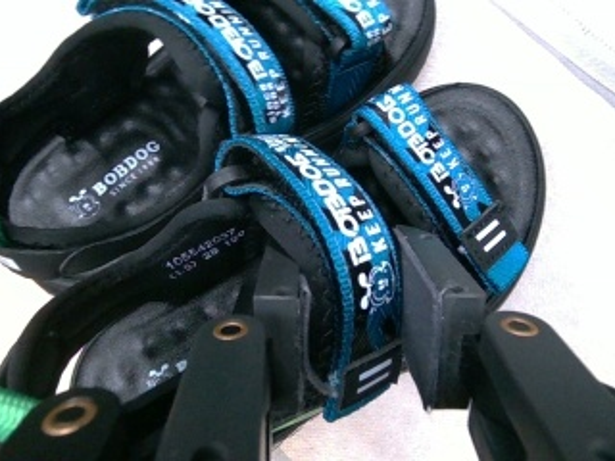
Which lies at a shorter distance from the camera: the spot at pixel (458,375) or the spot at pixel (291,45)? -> That would be the spot at pixel (458,375).
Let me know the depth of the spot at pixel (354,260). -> I'd say 0.077 meters.
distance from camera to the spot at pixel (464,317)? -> Roughly 0.067 meters.
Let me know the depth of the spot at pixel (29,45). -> About 0.421 meters from the camera.
